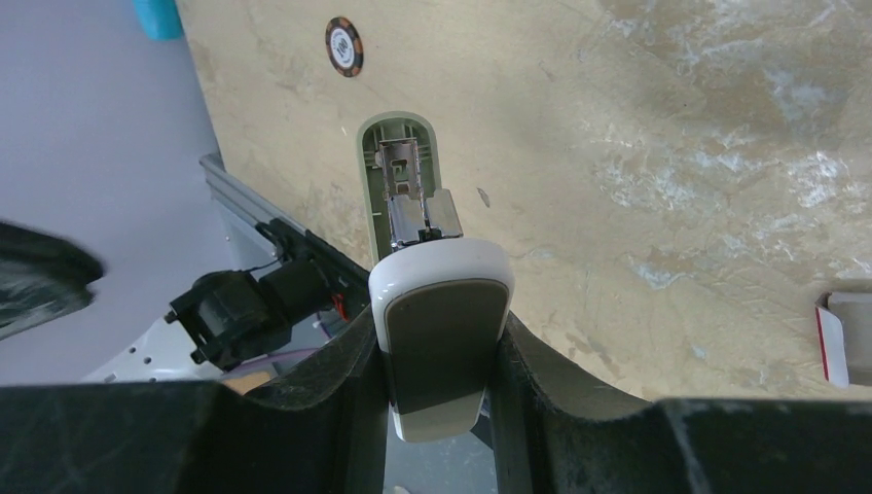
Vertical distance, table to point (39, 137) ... 6.4 in
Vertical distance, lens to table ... 8.1 in
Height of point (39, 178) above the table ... 7.1 in
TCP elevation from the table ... 5.1 in
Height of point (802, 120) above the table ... 0.0 in
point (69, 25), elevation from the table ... 3.5 in
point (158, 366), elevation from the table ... 7.4 in
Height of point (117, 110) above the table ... 3.1 in
